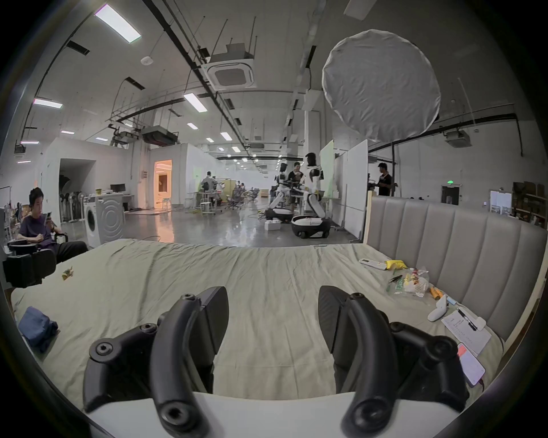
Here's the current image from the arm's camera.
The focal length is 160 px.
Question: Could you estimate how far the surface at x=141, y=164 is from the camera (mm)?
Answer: Approximately 5376 mm.

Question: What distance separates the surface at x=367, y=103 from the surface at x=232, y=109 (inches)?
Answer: The distance is about 282.6 in.

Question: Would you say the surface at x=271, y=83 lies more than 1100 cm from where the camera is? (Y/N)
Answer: N

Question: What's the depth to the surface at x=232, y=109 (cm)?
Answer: Its depth is about 607.0 cm.

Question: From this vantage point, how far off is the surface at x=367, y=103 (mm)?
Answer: 799 mm or so.

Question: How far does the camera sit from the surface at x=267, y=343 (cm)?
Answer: Looks like 31.8 cm.

